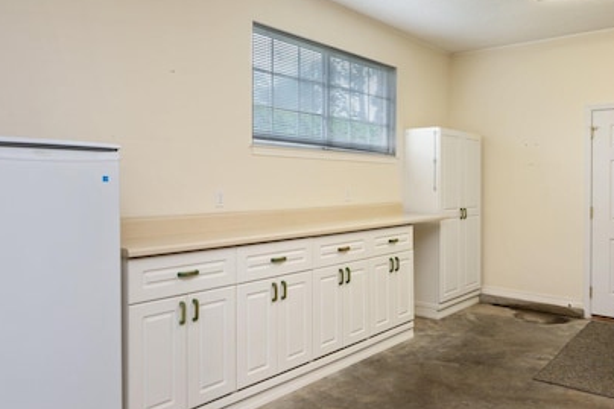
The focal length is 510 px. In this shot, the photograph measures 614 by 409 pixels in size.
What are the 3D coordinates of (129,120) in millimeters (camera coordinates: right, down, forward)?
(-1009, -487, 3102)

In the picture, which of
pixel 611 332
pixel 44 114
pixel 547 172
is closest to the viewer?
pixel 44 114

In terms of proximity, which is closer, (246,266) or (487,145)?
(246,266)

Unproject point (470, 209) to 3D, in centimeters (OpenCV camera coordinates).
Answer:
(177, 5, 536)

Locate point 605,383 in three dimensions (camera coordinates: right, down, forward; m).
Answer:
(2.01, 1.21, 3.26)

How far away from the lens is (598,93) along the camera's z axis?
188 inches

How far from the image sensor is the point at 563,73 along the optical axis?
5001 mm

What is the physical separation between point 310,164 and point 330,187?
316 mm

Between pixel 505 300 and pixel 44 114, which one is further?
pixel 505 300

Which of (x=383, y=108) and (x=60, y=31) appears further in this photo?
(x=383, y=108)

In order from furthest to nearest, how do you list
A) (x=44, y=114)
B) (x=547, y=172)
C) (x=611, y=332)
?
(x=547, y=172) → (x=611, y=332) → (x=44, y=114)

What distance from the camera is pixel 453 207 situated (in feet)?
16.8

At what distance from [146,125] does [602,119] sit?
165 inches

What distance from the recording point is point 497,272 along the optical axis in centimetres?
556

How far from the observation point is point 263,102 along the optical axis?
3.86m

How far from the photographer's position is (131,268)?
2.57 m

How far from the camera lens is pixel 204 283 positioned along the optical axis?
285 centimetres

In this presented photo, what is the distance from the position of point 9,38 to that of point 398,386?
9.68 feet

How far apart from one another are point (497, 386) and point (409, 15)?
10.6 feet

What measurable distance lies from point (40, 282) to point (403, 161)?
3739 mm

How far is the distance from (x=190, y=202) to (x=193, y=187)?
4.0 inches

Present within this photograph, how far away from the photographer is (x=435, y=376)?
352 cm

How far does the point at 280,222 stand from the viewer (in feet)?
12.9
